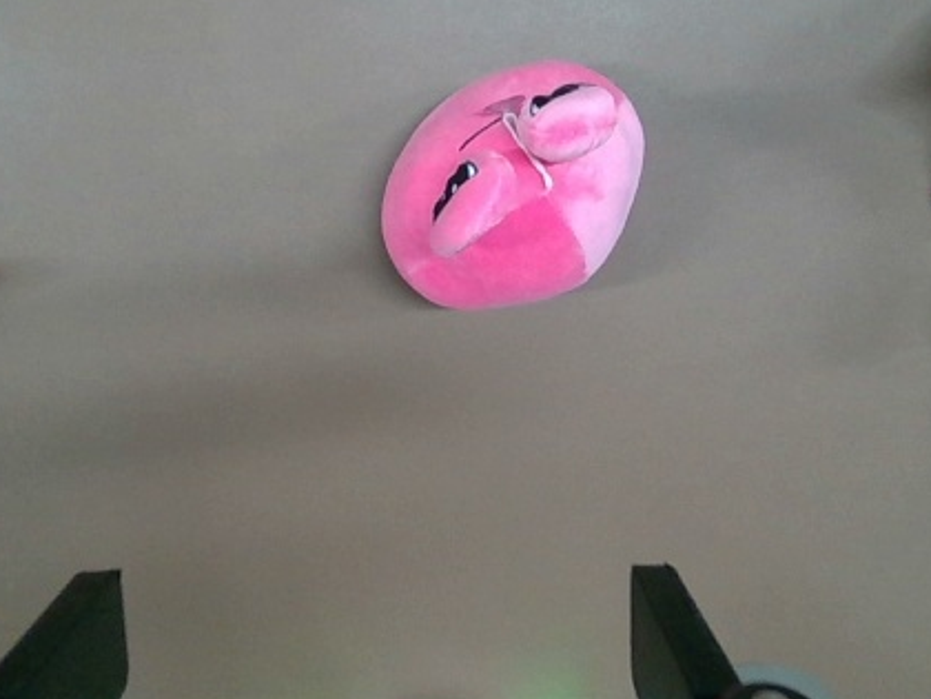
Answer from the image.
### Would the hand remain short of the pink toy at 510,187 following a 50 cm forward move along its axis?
No.

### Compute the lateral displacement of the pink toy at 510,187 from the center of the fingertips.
2.2 in right.

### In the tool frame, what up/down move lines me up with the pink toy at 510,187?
2.6 in up.

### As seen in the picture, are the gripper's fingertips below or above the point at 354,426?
Below.

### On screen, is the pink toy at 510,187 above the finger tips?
Yes.

